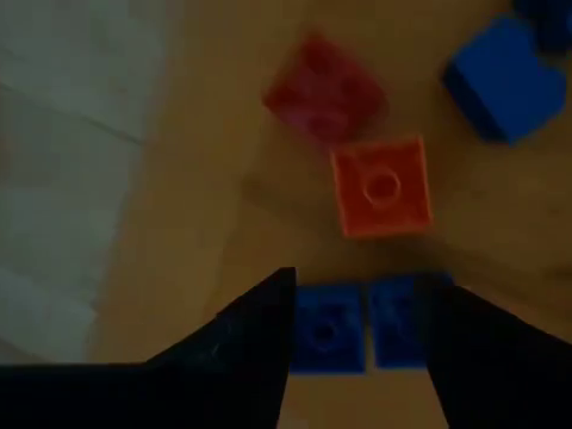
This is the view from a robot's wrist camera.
Input: What's nearer the camera in this picture, the blue brick at (356, 324) or the surface at (54, 89)?
Output: The blue brick at (356, 324)
Input: Looking at this photo, what's the depth of the surface at (241, 112)? (in centimetres)
Output: 16.5 centimetres
Input: Is the surface at (76, 93) more in the foreground than the surface at (378, 114)?
Output: Nope
Input: Is the surface at (30, 54) farther from the camera than the surface at (501, 103), or is it the other way around?
Output: The surface at (30, 54)
Input: Estimate, in the real 3D scene, the distance from the surface at (378, 114) to the blue brick at (356, 324). (in centimetres)
Output: 8.2 centimetres
Input: Q: distance between the surface at (30, 54) and the surface at (241, 112)? (in centimetres)
Output: 10.3 centimetres
